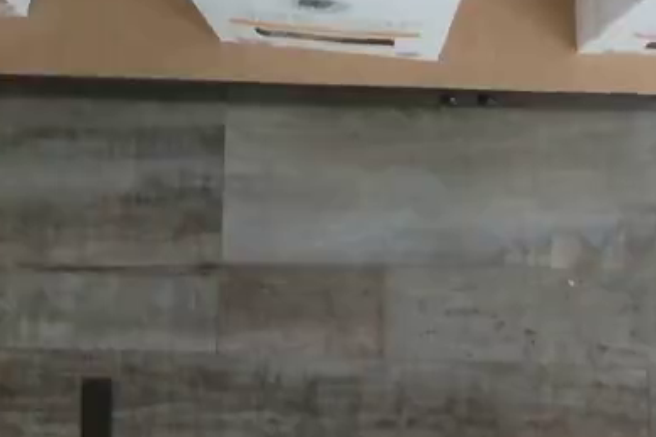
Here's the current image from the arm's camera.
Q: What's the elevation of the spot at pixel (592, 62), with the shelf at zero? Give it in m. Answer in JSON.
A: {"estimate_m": 0.000}
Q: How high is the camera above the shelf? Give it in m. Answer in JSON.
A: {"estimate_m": 0.541}
